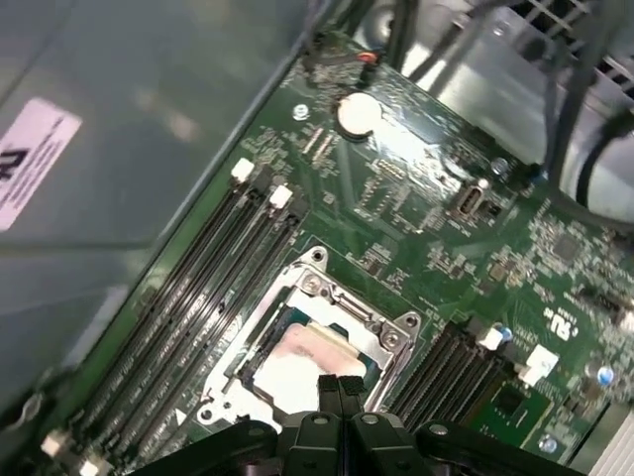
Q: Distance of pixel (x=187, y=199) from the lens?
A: About 0.182 m
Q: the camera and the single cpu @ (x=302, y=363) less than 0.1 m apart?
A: No
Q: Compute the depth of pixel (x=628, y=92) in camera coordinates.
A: About 0.199 m
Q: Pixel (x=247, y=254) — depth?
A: About 0.187 m
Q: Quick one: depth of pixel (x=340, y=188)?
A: About 0.190 m
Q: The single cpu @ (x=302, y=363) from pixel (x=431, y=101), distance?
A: About 0.140 m
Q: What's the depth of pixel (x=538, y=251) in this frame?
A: About 0.194 m
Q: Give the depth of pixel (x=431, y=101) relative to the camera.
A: About 0.191 m
